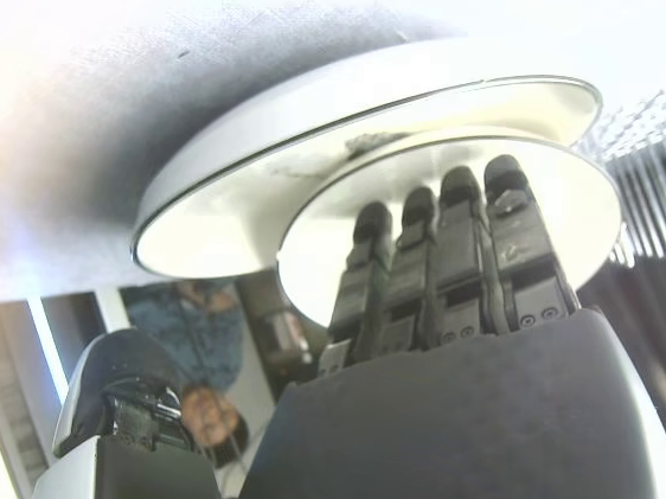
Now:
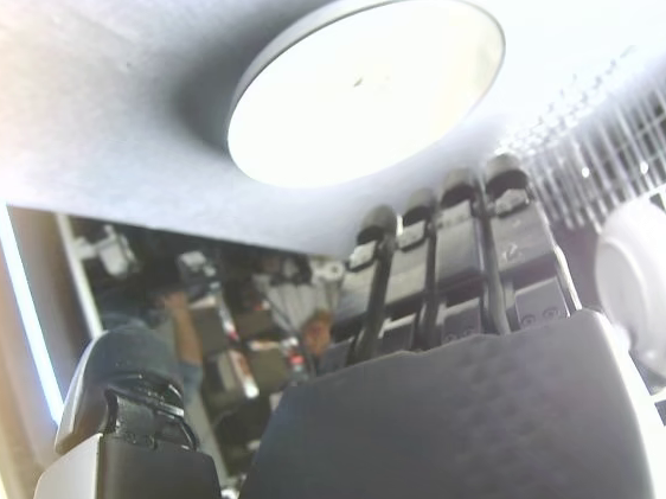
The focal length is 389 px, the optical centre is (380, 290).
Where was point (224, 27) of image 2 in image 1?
[100, 140]
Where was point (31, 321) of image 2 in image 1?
[49, 349]
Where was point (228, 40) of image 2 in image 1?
[118, 151]
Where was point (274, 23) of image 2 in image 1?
[186, 118]
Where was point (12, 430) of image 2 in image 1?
[31, 470]
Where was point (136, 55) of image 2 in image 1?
out of view
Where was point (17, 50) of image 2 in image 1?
out of view
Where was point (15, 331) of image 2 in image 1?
[33, 362]
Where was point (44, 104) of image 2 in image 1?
out of view
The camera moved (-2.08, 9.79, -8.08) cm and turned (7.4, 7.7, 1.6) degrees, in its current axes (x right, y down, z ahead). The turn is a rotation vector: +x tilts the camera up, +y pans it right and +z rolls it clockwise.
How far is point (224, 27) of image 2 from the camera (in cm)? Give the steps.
In image 1: (100, 140)
Lens distortion: small
Corrected for the turn = (100, 140) rotated by (-7.4, -7.7, -1.6) degrees = (22, 191)
Shift in x = 22 − 224 = -202 px
Pixels from centre = 22 − 380 = -358 px
Depth = (focal length × move right − pixels from centre × move ahead) ÷ shift = (389 × (-2.08) − (-358) × (-8.08)) ÷ (-202) = (-809.12 − 2892.64) ÷ (-202) = -3701.76 ÷ (-202) = 18.3 cm
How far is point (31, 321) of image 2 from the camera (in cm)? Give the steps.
In image 1: (49, 349)
Lens distortion: small
Corrected for the turn = (49, 349) rotated by (-7.4, -7.7, -1.6) degrees = (-64, 426)
Shift in y = 426 − 321 = 105 px
Pixels from centre = 426 − 290 = 136 px
Depth = (focal length × move down − pixels from centre × move ahead) ÷ shift = (389 × 9.79 − 136 × (-8.08)) ÷ 105 = (3808.31 − (-1098.88)) ÷ 105 = 4907.19 ÷ 105 = 46.7 cm
